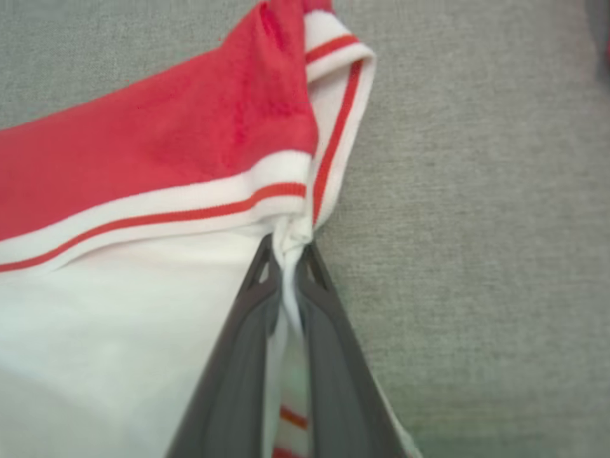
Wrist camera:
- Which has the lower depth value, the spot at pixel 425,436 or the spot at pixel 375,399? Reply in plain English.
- The spot at pixel 375,399 is nearer.
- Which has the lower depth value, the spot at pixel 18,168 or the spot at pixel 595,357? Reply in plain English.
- The spot at pixel 595,357 is nearer.
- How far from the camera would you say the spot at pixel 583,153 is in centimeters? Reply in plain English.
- The spot at pixel 583,153 sits about 12 centimetres away.
